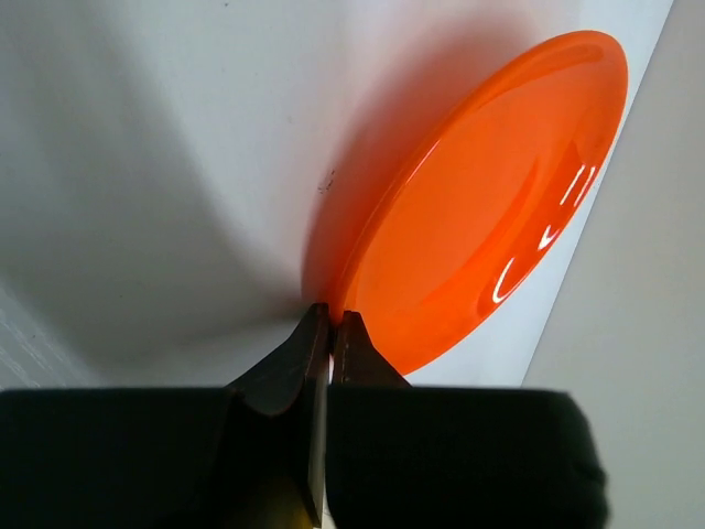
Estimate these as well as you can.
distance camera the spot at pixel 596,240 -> The depth is 39 cm.
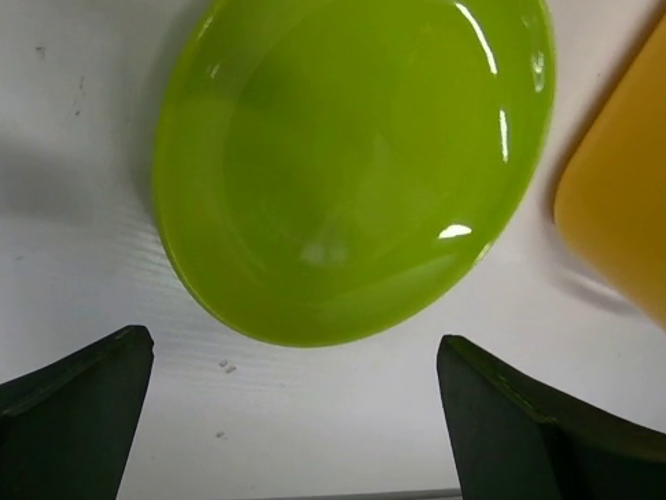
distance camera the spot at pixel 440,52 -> The depth is 18 cm.
